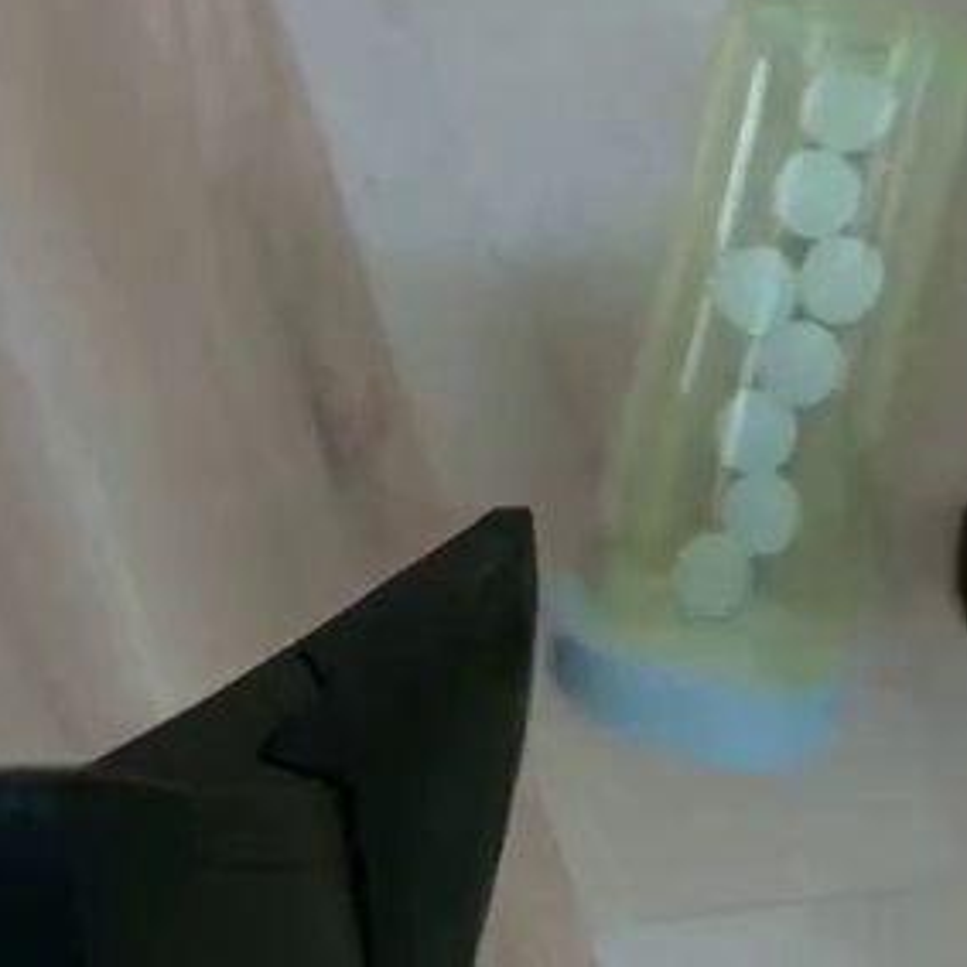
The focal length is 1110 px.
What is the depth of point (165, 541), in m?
0.123
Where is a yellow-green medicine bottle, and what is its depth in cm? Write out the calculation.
Location: (719, 592)
Endpoints: (669, 747), (887, 6)
Size in the image = √((887 - 669)² + (747 - 6)²) = 772 px
True size ≈ 7.3 cm
Distance from the camera = focal length × true size / size in the image = 1110 × 7.3 / 772 = 10.5 cm
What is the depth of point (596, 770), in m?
0.118
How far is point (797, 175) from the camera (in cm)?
10.1
